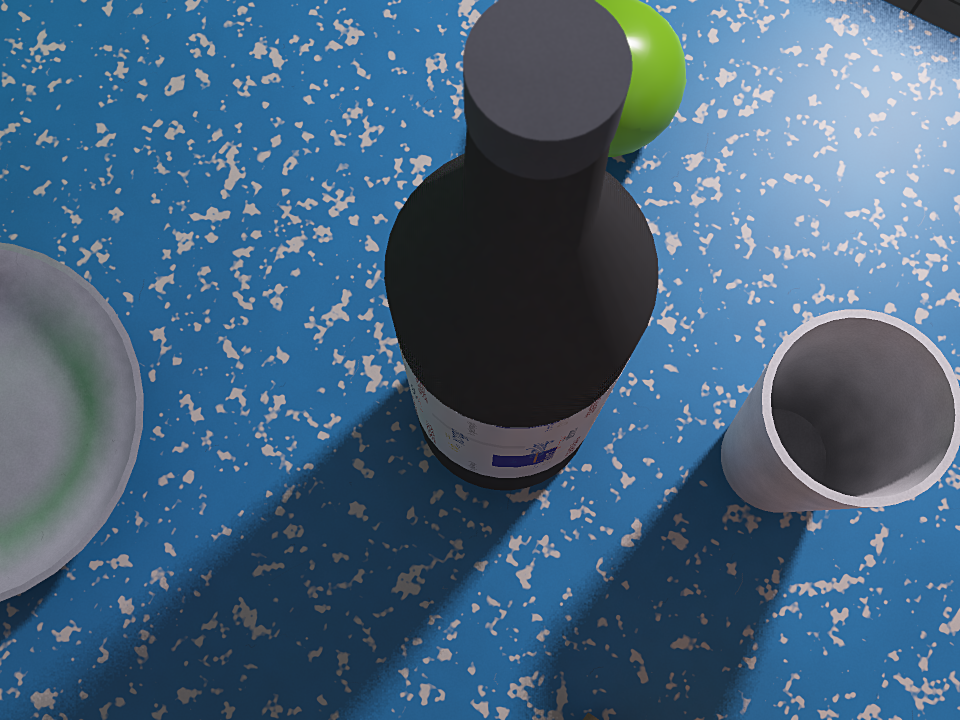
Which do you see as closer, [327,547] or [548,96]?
[548,96]

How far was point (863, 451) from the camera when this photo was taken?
1.456 ft

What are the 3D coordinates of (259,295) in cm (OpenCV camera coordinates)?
(-9.9, -2.9, 50.1)

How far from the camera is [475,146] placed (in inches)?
8.53

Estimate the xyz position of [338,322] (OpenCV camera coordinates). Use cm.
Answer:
(-6.3, -1.7, 49.8)

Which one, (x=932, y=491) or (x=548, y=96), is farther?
(x=932, y=491)

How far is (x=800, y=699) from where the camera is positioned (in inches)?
18.15

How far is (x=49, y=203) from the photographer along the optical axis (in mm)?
511

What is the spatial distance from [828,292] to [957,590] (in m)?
0.139

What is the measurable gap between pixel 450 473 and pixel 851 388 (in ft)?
0.553

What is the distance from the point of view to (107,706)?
1.506 feet

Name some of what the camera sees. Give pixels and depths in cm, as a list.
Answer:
- cup (845, 418): 45.6 cm

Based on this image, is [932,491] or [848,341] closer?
[848,341]

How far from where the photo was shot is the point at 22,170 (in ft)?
1.690

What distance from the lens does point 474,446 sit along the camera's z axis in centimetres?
38.2

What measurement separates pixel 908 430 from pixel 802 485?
0.061 metres

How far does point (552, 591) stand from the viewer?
0.471 m

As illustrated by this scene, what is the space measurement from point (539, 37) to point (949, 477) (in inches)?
14.16
